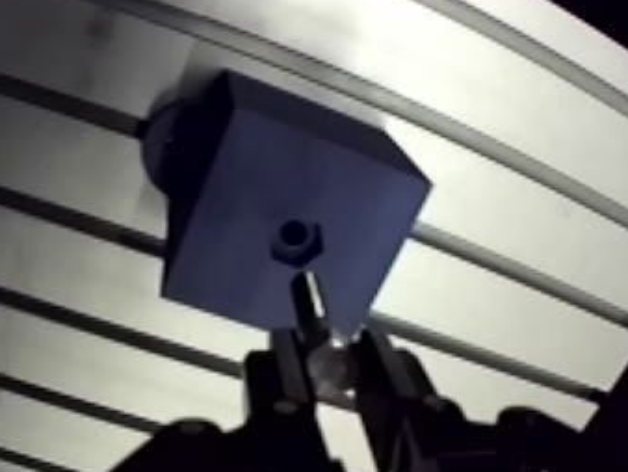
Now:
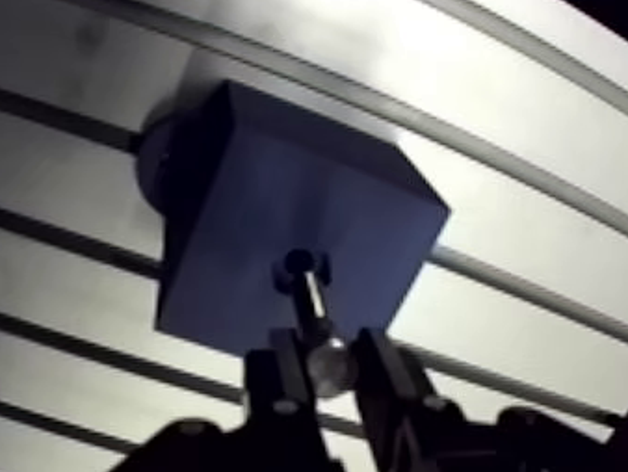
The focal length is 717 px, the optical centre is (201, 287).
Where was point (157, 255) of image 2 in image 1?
[160, 233]
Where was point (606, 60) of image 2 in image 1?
[581, 50]
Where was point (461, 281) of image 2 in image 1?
[445, 258]
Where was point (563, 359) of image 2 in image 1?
[547, 335]
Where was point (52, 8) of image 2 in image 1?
[65, 3]
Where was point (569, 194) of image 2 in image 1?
[548, 176]
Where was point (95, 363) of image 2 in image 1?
[102, 338]
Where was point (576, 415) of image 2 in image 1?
[557, 389]
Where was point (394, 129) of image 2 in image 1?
[381, 114]
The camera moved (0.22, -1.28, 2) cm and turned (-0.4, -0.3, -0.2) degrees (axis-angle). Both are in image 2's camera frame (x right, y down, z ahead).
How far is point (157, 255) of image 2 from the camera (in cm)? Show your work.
In image 1: (160, 233)
Lens distortion: small
Corrected for the turn = (160, 233) rotated by (0.4, 0.3, 0.2) degrees = (164, 228)
Parallax in y = 228 - 255 = -27 px
Pixels from centre = 228 - 287 = -59 px
Depth = (focal length × move down - pixels from centre × move ahead) / parallax = (717 × (-1.28) - (-59) × 2) / (-27) = (-917.76 - (-118)) / (-27) = -799.76 / (-27) = 29.6 cm
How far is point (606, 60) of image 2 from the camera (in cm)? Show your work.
In image 1: (581, 50)
Lens distortion: too large to triangulate
Depth by eye ≈ 25.7 cm
